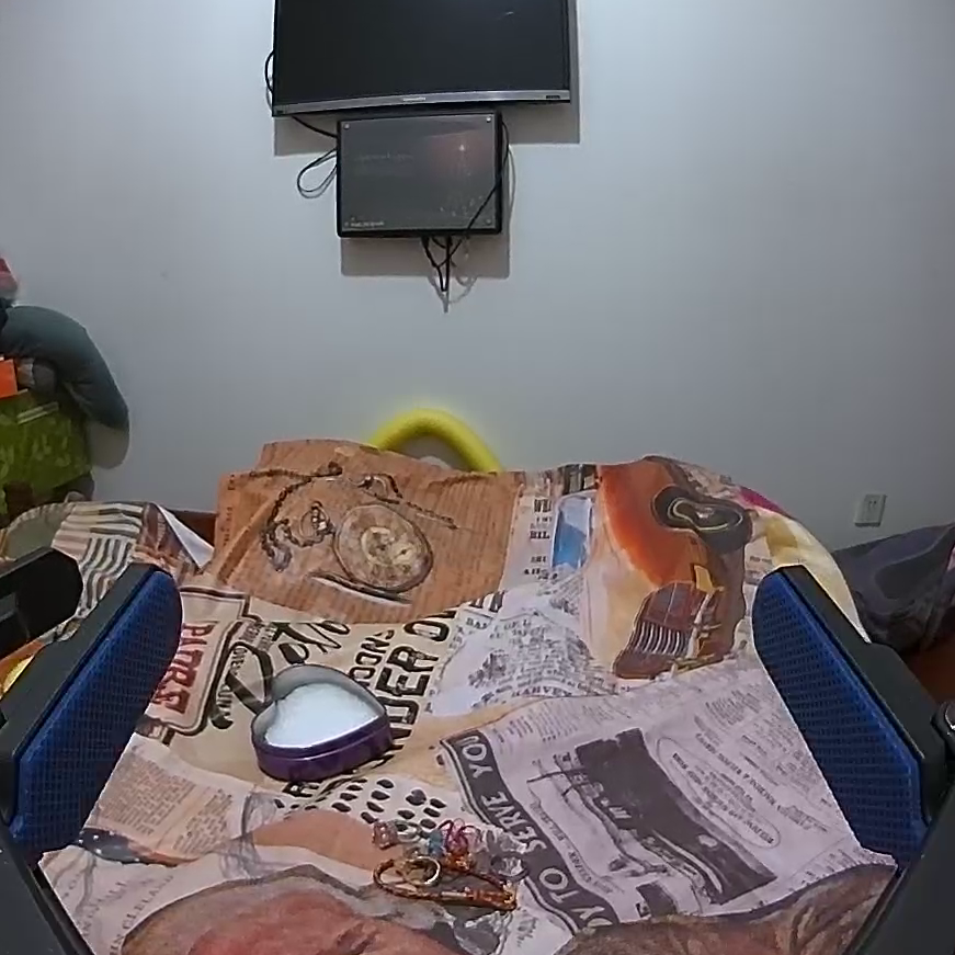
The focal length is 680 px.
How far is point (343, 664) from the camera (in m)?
0.54
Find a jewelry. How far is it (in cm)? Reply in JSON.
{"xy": [445, 860], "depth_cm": 30.4}
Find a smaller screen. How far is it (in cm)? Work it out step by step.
Pixel: (420, 172)
Edges: (337, 175), (498, 172)
Size in the image = sqrt((498 - 337)^2 + (175 - 172)^2) = 161 px
Physical size ≈ 38.1 cm
Depth = focal length * physical size / size in the image = 680 * 38.1 / 161 = 160.9 cm
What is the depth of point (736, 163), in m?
1.49
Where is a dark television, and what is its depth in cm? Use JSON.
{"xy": [423, 24], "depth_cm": 145.3}
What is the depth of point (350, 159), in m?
1.53
